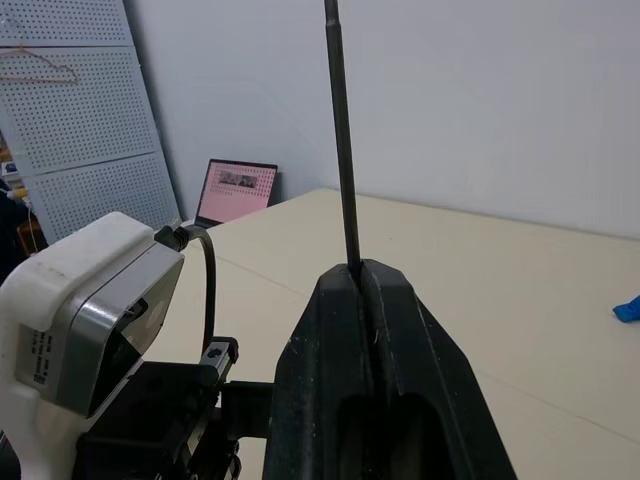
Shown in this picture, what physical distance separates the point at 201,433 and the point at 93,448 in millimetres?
37

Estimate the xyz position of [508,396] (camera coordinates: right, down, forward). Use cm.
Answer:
(15.2, 12.0, 30.8)

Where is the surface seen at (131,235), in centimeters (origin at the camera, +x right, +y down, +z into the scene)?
(-5.9, -0.3, 12.6)

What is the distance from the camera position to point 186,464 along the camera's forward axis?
134mm

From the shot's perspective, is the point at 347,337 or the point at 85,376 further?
the point at 85,376

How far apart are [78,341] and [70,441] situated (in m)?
0.047

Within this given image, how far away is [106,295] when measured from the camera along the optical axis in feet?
0.344

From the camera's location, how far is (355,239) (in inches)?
3.75

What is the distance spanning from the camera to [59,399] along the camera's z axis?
10.7 centimetres

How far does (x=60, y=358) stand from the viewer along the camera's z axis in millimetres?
101

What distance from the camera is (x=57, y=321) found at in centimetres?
9.8

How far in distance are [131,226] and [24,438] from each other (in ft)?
0.223

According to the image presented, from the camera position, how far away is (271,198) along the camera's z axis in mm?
1027

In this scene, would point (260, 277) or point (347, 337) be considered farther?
point (260, 277)

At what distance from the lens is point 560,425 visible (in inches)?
10.97

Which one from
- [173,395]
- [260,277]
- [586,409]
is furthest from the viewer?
[260,277]

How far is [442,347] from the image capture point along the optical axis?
0.066 meters

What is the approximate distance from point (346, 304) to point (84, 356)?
0.240 ft

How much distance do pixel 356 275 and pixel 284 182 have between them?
907 mm

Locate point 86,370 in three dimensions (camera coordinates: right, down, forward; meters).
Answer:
(-0.060, 0.033, 0.102)

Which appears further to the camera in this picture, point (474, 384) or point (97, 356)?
point (97, 356)

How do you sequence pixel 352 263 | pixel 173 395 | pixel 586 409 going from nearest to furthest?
pixel 352 263 → pixel 173 395 → pixel 586 409
